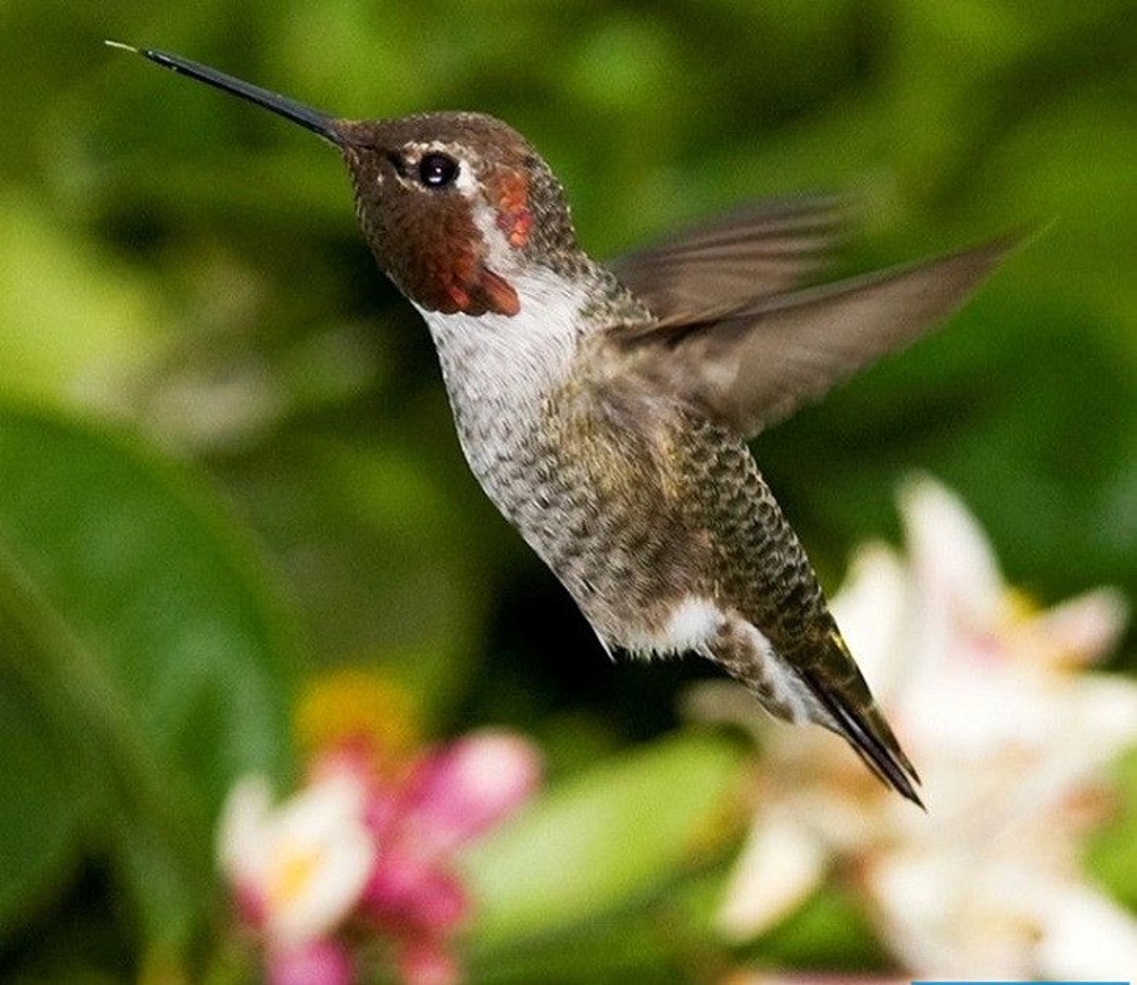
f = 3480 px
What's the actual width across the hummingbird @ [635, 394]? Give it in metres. 0.037 metres
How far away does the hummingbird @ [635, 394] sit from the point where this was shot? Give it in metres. 0.285 metres
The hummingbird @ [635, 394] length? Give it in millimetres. 91 millimetres
